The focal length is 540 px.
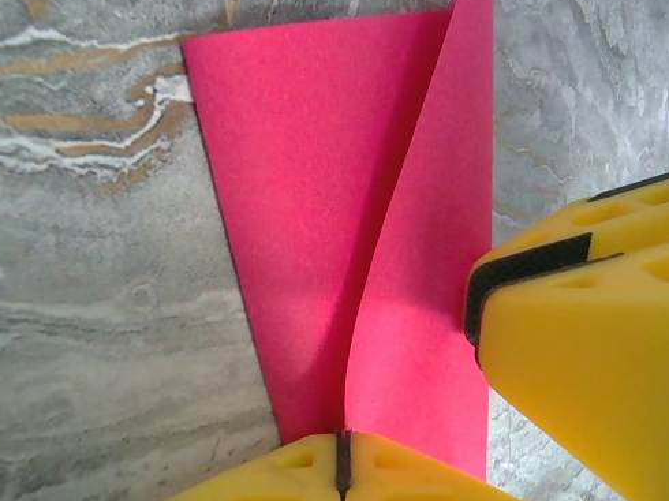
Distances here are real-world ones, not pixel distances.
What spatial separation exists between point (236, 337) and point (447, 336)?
0.176 feet

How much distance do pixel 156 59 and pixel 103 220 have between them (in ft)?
0.07

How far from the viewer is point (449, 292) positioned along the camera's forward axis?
0.12 metres

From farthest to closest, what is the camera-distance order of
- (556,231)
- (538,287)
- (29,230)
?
(556,231)
(538,287)
(29,230)

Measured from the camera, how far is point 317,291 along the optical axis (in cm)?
8.8

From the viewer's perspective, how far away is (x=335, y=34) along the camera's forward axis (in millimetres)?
87

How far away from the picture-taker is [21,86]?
0.06 meters

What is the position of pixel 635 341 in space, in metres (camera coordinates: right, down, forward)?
(0.037, 0.011, 0.065)

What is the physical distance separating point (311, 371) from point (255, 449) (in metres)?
0.01

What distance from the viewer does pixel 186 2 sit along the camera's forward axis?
0.07 m

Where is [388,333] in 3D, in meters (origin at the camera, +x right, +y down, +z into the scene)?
(0.010, 0.016, 0.102)

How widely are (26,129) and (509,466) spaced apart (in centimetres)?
16.1

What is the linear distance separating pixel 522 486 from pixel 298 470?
0.424 feet

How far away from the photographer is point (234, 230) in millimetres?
77

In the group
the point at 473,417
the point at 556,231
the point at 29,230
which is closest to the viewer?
the point at 29,230

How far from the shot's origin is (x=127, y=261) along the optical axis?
0.218 feet

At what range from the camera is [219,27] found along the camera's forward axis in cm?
7.4

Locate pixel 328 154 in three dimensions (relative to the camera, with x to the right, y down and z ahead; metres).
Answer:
(-0.001, -0.015, 0.088)

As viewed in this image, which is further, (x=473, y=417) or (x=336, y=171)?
(x=473, y=417)

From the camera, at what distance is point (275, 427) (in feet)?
0.29

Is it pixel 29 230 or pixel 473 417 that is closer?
pixel 29 230

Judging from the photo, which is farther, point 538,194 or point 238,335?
point 538,194
